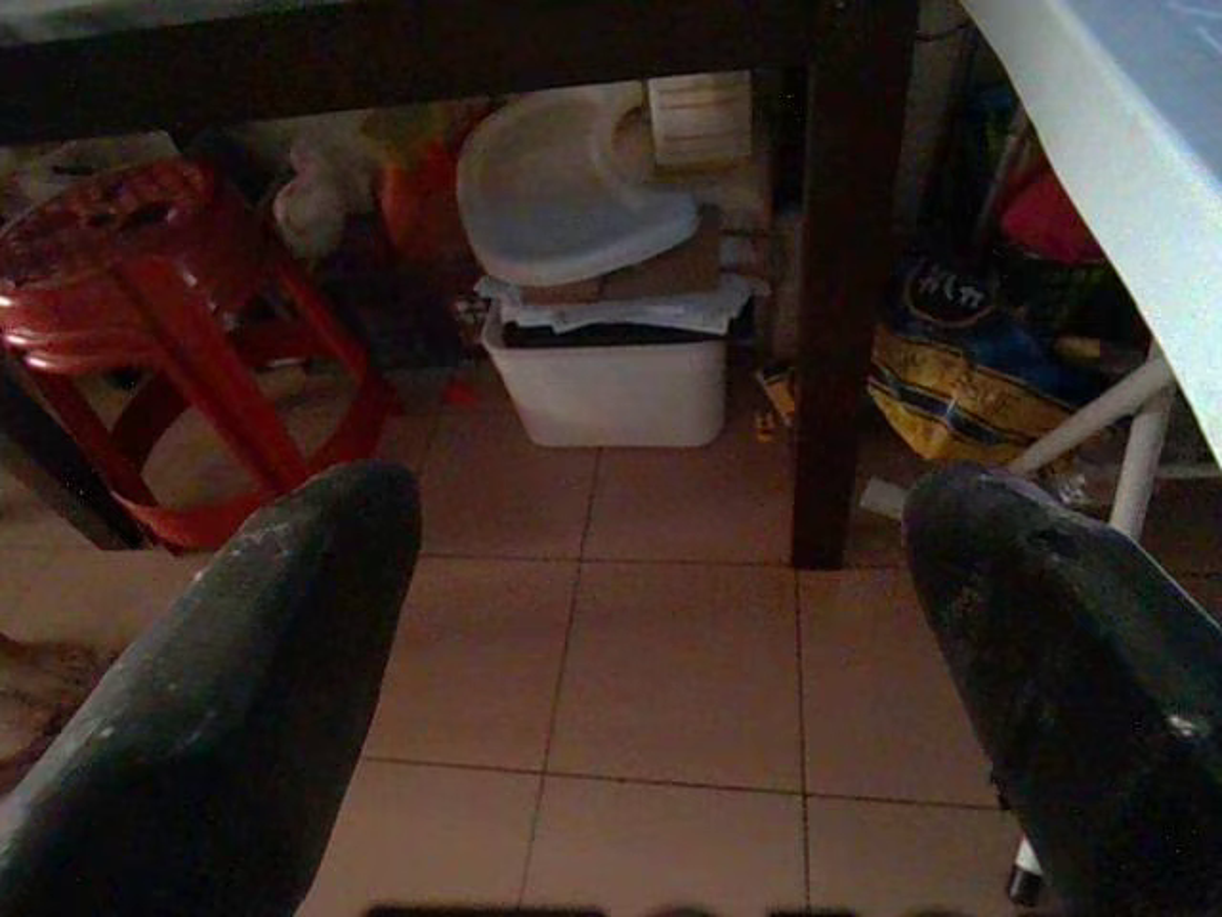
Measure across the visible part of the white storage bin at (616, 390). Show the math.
True size ≈ 29.4 cm
Edge pixels: (500, 374), (723, 406)
Size in the image = √((723 - 500)² + (406 - 374)²) = 225 px
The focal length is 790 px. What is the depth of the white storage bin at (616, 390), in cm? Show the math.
Depth = focal length × true size / size in the image = 790 × 29.4 / 225 = 103.2 cm
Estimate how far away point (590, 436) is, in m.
1.093
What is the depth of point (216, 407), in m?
0.879
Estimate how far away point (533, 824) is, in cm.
80.6
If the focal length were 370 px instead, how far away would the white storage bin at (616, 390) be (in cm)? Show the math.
Depth = focal length × true size / size in the image = 370 × 29.4 / 225 = 48.3 cm
